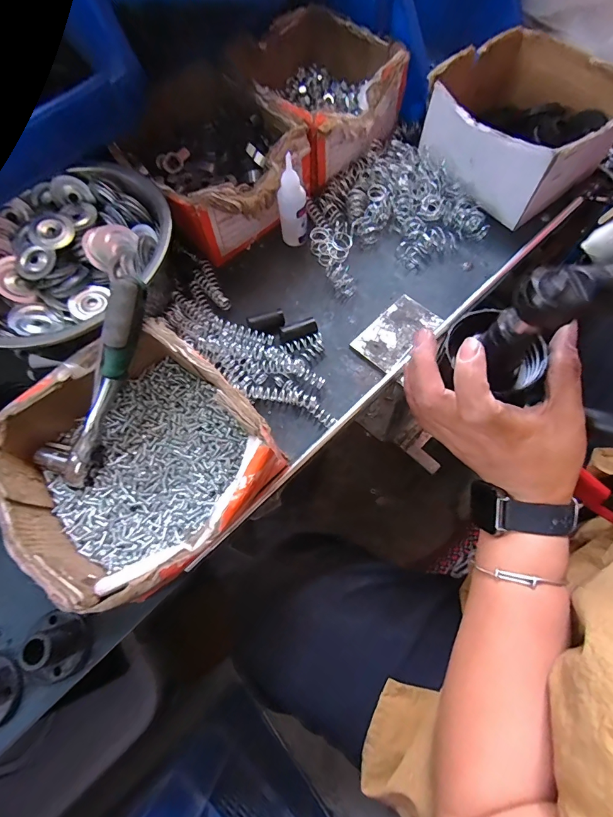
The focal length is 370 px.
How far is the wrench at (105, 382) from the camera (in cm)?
26.2
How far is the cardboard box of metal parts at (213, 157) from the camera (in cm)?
36.9
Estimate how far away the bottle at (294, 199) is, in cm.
33.8
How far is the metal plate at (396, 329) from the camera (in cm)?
32.9
